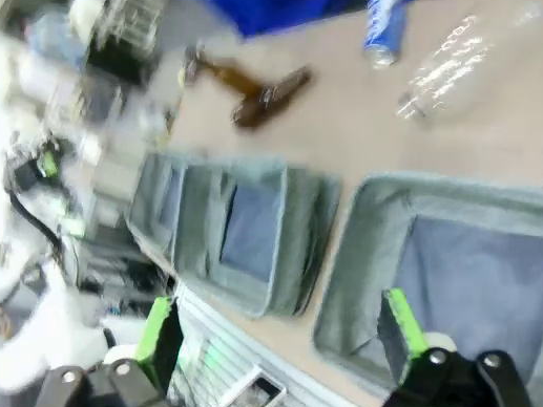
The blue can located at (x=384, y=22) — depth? Approx. 515 millimetres
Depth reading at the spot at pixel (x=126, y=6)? Approx. 3657 millimetres
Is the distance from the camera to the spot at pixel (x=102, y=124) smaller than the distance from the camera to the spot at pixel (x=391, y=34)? No
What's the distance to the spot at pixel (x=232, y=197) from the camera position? Approx. 755 millimetres
